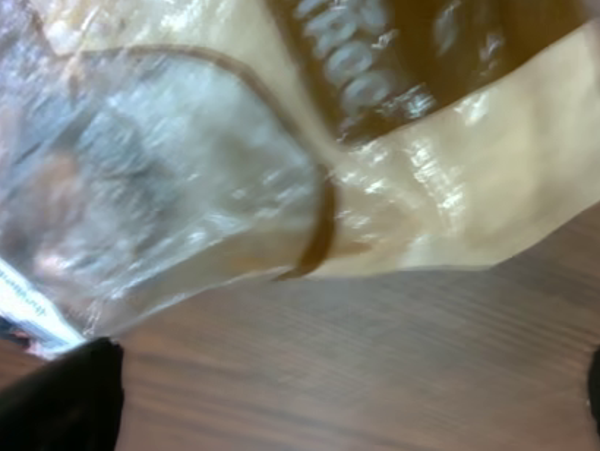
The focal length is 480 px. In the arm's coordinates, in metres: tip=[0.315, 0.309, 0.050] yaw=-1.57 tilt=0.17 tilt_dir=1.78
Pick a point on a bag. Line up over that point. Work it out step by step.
Bag: at (220, 106)
Spot straight below the gripper: (391, 256)
Offset right in the image: about -0.045 m
Offset up in the image: about 0.039 m
Image right, in the arm's axes = (cos(yaw), sin(yaw)) = (cos(-1.57), sin(-1.57)) = (0.001, -1.000)
Image up, in the arm's axes = (-sin(yaw), cos(yaw)) = (1.000, 0.001)
Move = offset right * image right + offset up * image up = -0.045 * (0.001, -1.000) + 0.039 * (1.000, 0.001) = (0.039, 0.045) m
New position = tip + move = (0.315, 0.309) + (0.039, 0.045) = (0.354, 0.354) m
Distance to move = sqrt(0.039^2 + 0.045^2) = 0.060 m
Lined up before moving (within 0.02 m)? 0.060 >= 0.02, so no
